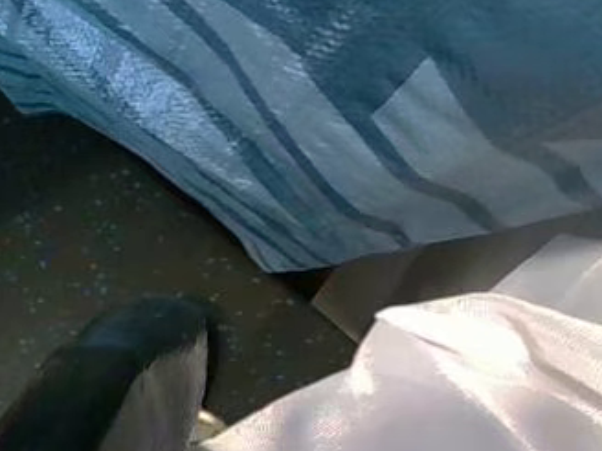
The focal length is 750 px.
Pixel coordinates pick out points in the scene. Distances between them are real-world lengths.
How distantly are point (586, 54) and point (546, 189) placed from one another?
87mm

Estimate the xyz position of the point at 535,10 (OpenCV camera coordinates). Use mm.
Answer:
(53, -48, 168)

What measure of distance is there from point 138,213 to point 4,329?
0.434ft

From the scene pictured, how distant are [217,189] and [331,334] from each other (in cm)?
27.7

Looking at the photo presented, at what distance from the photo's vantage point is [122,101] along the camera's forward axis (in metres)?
0.33

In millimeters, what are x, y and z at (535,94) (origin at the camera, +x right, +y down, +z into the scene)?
(61, -34, 194)

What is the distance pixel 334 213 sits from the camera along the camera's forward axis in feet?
1.05

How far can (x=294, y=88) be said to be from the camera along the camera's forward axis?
0.24 m

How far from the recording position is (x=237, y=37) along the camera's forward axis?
24.3 cm

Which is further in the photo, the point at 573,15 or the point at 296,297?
the point at 296,297

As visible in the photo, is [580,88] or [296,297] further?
[296,297]

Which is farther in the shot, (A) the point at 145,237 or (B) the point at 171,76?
(A) the point at 145,237

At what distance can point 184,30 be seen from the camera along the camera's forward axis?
25.8cm

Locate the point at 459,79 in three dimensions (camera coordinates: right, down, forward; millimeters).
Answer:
(43, -39, 200)

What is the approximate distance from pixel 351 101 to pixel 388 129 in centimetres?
1.5

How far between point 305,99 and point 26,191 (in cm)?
37.6

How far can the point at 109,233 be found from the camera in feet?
1.93

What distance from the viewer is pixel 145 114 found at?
13.17 inches

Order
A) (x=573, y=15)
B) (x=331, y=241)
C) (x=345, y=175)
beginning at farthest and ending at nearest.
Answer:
(x=331, y=241), (x=345, y=175), (x=573, y=15)

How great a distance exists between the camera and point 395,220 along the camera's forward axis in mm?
305

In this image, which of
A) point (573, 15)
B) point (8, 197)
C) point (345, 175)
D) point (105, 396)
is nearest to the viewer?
point (105, 396)

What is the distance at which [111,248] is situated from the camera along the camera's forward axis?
1.936ft

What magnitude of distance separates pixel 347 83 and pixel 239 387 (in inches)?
17.18
